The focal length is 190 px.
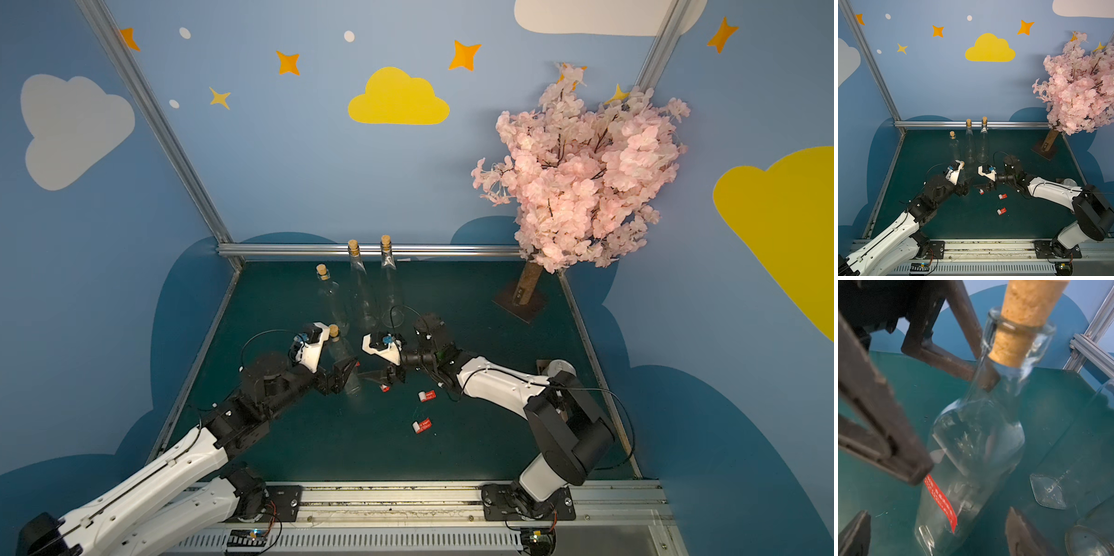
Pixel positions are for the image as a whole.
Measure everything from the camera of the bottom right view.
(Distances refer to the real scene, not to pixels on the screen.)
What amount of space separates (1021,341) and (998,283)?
20.02 inches

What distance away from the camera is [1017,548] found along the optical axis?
9.1 cm

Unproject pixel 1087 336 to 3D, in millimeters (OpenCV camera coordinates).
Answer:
(319, -226, 659)

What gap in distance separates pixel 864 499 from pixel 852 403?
0.259 m

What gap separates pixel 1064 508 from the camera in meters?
0.356

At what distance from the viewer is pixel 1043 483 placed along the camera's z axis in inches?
14.51

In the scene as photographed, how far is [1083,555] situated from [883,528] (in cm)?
27.1

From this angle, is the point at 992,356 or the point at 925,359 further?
the point at 925,359

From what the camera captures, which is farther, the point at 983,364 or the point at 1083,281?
the point at 1083,281

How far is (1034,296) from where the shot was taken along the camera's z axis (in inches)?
3.40

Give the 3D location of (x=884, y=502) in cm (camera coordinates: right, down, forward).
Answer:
(-13.1, 11.4, 26.2)

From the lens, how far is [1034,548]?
0.077 m

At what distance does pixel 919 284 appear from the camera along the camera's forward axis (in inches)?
4.91

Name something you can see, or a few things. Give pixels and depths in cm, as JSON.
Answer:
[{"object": "label", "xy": [940, 501], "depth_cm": 15.6}, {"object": "cork", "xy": [1029, 295], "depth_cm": 8.6}]

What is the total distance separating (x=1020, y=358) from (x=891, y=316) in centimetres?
9.0

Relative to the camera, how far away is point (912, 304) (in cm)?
13.2

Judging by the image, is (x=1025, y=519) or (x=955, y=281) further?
(x=955, y=281)

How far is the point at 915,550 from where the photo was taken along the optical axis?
0.784 feet
